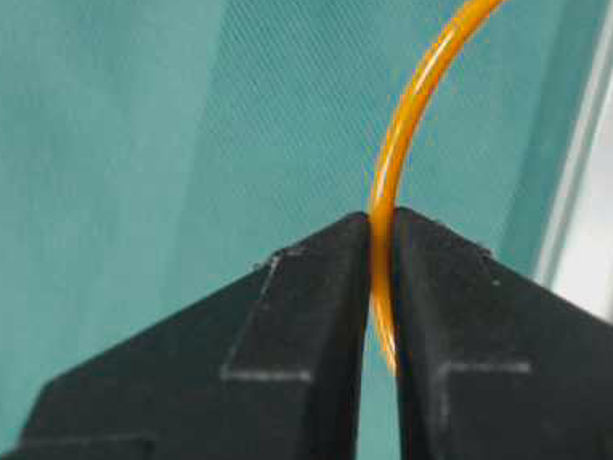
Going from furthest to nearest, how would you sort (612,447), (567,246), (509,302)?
(567,246), (509,302), (612,447)

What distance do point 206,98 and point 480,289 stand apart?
158 mm

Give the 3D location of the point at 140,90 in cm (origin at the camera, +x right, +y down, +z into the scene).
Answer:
(-4.1, -3.4, 25.8)

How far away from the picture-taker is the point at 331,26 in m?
0.25

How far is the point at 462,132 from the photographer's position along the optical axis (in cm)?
25.6

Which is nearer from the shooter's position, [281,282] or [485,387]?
[485,387]

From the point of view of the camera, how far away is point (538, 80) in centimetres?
25.0

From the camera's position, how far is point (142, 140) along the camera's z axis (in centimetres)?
26.2

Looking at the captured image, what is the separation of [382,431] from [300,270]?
0.580ft

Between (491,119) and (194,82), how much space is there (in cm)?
7.3

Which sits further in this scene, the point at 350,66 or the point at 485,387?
the point at 350,66

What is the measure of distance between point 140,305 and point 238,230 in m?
0.03

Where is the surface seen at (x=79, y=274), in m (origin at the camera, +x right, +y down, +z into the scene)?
(-0.058, 0.012, 0.274)

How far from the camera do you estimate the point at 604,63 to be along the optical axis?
0.774 ft

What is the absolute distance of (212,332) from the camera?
0.322 feet

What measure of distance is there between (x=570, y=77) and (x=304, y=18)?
66mm

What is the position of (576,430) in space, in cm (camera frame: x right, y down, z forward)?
(2.1, 1.5, 7.8)

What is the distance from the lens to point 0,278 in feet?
0.90

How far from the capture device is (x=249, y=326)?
0.10 metres

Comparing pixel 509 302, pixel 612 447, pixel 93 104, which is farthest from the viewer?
pixel 93 104

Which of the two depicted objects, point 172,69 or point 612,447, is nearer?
point 612,447

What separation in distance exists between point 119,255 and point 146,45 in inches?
2.15

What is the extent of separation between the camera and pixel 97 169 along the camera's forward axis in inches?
10.43
